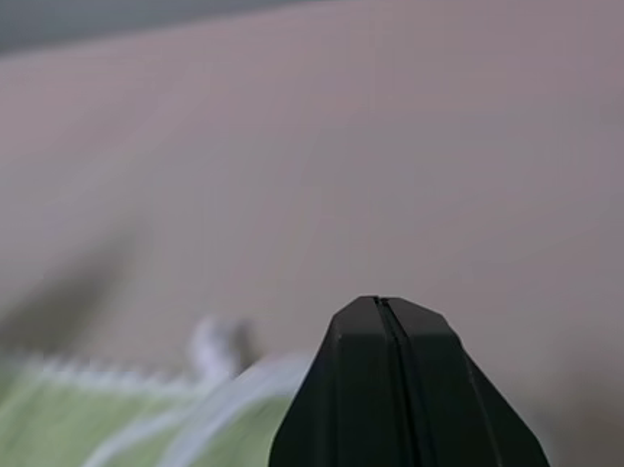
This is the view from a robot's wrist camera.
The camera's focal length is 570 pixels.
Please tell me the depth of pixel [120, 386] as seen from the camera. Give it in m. 0.202 metres, roughly.
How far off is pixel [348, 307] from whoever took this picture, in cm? Depth: 8.9 centimetres.
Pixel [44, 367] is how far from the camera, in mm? Maybe 223 millimetres.
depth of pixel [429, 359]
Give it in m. Pixel [429, 359] sits about 0.070 metres away.
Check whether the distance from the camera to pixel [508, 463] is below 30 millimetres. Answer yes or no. No.
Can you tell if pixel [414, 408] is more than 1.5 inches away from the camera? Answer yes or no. Yes.
